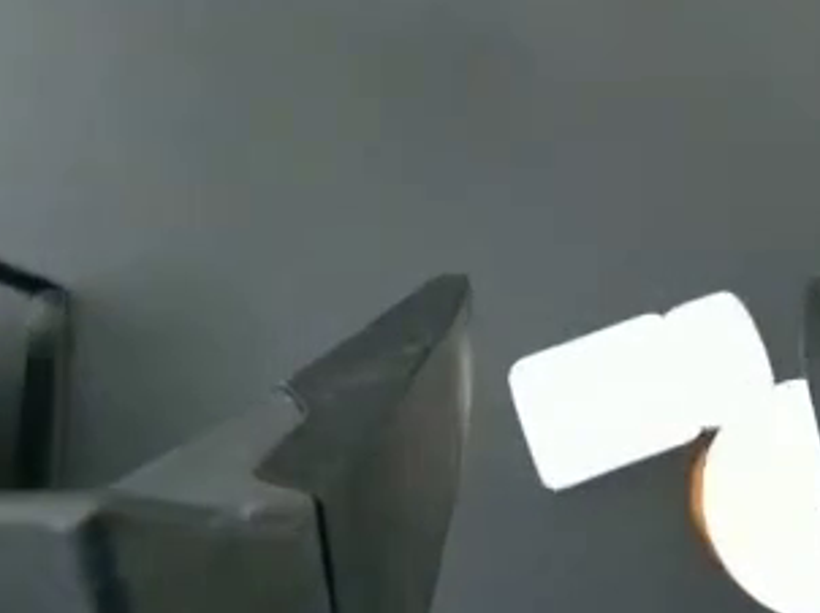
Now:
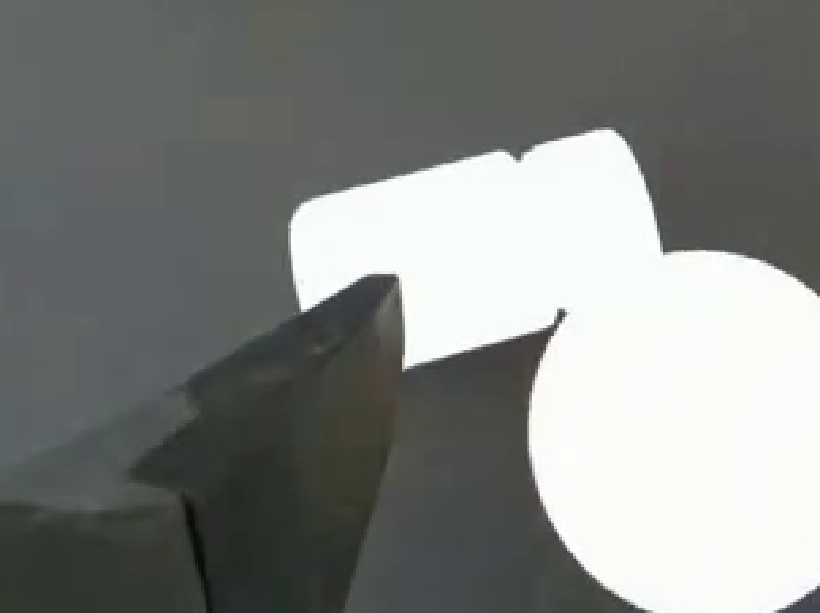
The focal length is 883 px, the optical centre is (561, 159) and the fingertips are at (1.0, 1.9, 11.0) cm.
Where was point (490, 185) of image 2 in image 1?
[646, 340]
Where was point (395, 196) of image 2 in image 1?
[580, 353]
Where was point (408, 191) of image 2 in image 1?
[589, 348]
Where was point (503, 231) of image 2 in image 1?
[663, 374]
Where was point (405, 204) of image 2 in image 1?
[589, 359]
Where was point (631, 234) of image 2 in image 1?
[749, 370]
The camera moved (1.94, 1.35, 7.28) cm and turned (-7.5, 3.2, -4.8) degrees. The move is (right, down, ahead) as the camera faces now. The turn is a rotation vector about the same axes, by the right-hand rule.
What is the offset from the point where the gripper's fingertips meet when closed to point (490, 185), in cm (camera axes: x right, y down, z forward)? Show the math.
Match in image 1: (646, 340)
Lens distortion: small
With the camera's turn undone = (646, 340) rotated by (7.5, -3.2, 4.8) degrees = (585, 226)
Disparity in x = 585 - 490 = 95 px
Pixels from centre = 585 - 561 = 24 px
Depth = (focal length · move right - pixels from centre · move ahead) / disparity = (883 · 1.94 - 24 · 7.28) / 95 = (1713.02 - 174.72) / 95 = 1538.3 / 95 = 16.2 cm
Right of the camera = (x - centre x) · depth / focal length = (490 - 561) · 16.2 / 883 = -1.3 cm
Down from the camera = (y - centre y) · depth / focal length = (185 - 159) · 16.2 / 883 = 0.5 cm
From the fingertips = (right, down, depth) - fingertips = (-1.3, 0.5, 16.2) - (1.0, 1.9, 11.0) = (-2.3, -1.4, 5.2) cm
Between the fingers? no
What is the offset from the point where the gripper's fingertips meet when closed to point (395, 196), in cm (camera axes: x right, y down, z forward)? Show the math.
Match in image 1: (580, 353)
Lens distortion: small
With the camera's turn undone = (580, 353) rotated by (7.5, -3.2, 4.8) degrees = (520, 234)
Disparity in x = 520 - 395 = 125 px
Pixels from centre = 520 - 561 = -41 px
Depth = (focal length · move right - pixels from centre · move ahead) / disparity = (883 · 1.94 - (-41) · 7.28) / 125 = (1713.02 - (-298.48)) / 125 = 2011.5 / 125 = 16.1 cm
Right of the camera = (x - centre x) · depth / focal length = (395 - 561) · 16.1 / 883 = -3.0 cm
Down from the camera = (y - centre y) · depth / focal length = (196 - 159) · 16.1 / 883 = 0.7 cm
From the fingertips = (right, down, depth) - fingertips = (-3.0, 0.7, 16.1) - (1.0, 1.9, 11.0) = (-4.0, -1.2, 5.1) cm
Between the fingers? no
